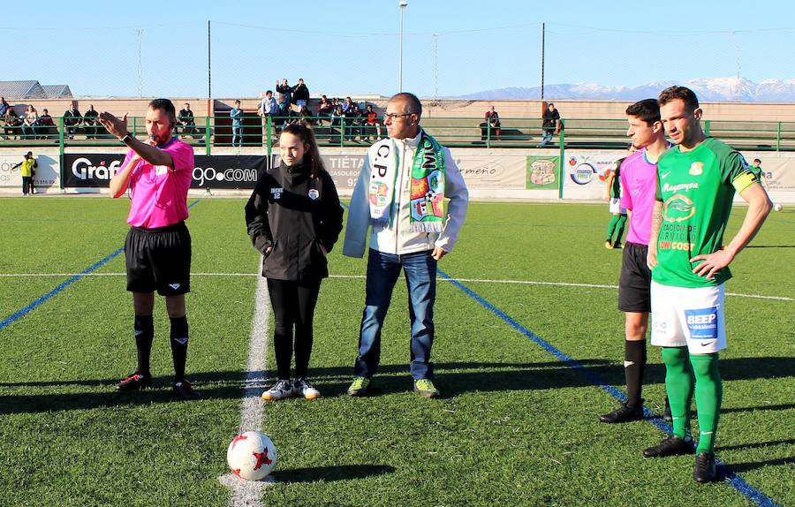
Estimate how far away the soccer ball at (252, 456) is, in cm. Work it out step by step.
Endpoints: (226, 456), (277, 456)
Actual span: about 23.8 cm
Span in pixels = 277 - 226 = 51 px
Focal length: about 810 px
Distance = focal length * actual span / span in pixels = 810 * 23.8 / 51 = 378.0 cm
